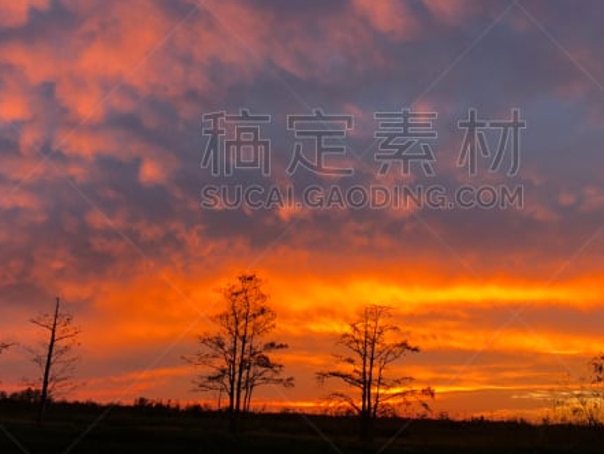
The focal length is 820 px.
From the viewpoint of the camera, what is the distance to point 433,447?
116 ft

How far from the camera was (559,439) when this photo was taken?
3495 centimetres

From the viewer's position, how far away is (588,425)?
117 feet

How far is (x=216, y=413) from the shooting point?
66985mm

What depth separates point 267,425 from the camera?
2221 inches

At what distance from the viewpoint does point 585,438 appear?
34429 millimetres

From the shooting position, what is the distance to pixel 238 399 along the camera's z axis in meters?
46.0
